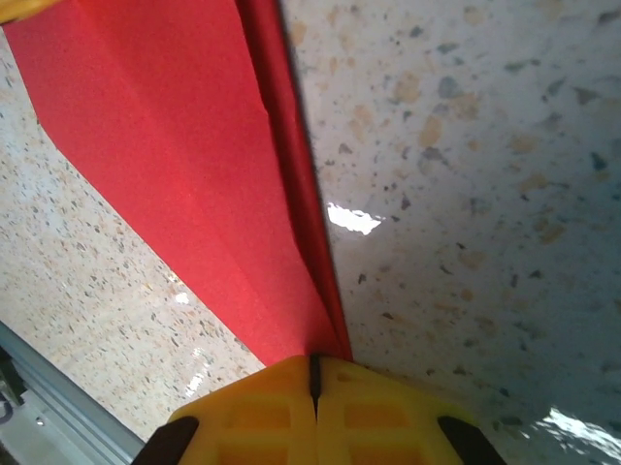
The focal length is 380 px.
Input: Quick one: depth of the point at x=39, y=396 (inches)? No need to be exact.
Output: About 13 in.
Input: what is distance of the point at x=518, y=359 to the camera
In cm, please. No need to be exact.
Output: Depth: 6 cm.
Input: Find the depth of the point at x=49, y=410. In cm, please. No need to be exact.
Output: Maybe 33 cm.
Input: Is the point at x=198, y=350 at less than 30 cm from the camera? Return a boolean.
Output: True
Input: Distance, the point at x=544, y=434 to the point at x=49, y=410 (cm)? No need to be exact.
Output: Looks like 39 cm.
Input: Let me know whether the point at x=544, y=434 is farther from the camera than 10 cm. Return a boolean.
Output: False
